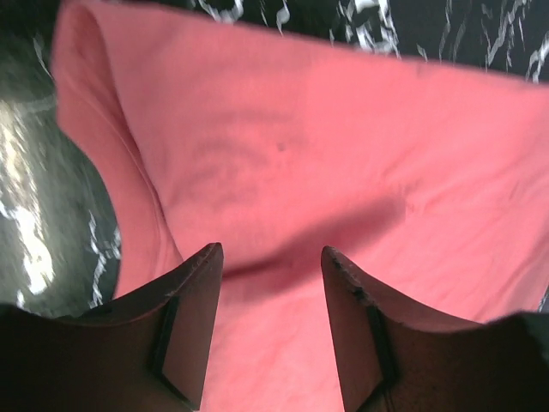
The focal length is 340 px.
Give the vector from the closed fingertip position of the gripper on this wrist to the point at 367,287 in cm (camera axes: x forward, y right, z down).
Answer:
(-5.4, 2.8, 0.3)

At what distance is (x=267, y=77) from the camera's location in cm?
20.0

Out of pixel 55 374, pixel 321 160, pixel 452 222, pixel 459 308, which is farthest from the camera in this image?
pixel 459 308

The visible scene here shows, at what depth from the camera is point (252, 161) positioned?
216 mm

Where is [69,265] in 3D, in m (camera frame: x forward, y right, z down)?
(0.197, -0.123, 0.034)

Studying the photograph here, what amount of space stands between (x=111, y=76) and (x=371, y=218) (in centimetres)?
21.1

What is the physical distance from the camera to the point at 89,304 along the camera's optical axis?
212 millimetres

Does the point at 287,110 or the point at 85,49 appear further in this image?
the point at 287,110

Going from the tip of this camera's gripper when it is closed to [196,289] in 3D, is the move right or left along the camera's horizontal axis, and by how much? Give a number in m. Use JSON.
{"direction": "left", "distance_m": 0.022}

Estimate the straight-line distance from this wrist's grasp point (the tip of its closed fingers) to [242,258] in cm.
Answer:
9.3

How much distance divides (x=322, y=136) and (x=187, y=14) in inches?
4.41

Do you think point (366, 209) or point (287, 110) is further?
point (366, 209)

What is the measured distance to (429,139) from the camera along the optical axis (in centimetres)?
28.5

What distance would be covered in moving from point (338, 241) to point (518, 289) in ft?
1.336

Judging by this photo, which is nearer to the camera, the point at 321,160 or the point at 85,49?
the point at 85,49

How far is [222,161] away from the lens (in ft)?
0.678

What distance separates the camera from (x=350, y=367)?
0.096 m

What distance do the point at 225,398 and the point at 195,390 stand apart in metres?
0.230

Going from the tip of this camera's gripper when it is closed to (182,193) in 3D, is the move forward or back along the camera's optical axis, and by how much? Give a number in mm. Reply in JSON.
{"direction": "forward", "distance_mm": 56}

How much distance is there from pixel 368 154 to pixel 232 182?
4.41 inches

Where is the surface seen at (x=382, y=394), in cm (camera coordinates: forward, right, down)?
(7.0, 2.2, 3.9)

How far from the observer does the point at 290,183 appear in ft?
0.772

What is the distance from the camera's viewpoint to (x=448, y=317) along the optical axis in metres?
0.074

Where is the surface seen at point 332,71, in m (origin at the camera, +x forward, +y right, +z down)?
(0.218, 0.037, -0.090)

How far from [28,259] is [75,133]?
0.255 ft

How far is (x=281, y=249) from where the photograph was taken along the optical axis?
25.3 cm

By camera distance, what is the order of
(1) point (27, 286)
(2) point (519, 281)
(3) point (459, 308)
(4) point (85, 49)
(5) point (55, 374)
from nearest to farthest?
(5) point (55, 374) < (4) point (85, 49) < (1) point (27, 286) < (3) point (459, 308) < (2) point (519, 281)
